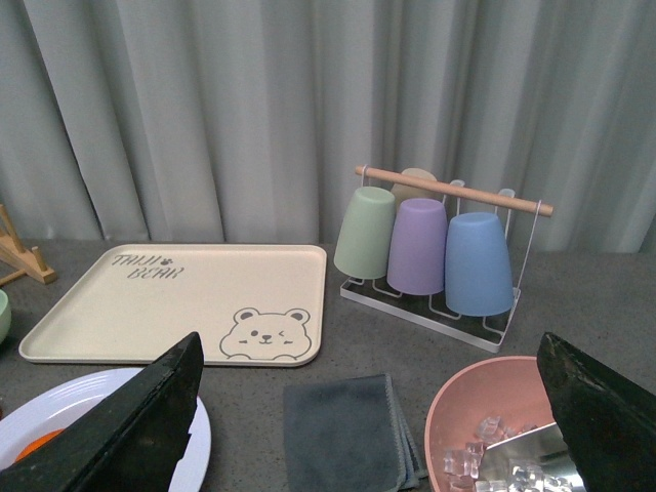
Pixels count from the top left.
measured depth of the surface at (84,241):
77 cm
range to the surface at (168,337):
54 cm
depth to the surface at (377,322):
56 cm
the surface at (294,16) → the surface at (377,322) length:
44 cm
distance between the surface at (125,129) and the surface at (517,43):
62 cm
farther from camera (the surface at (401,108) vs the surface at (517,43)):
the surface at (401,108)
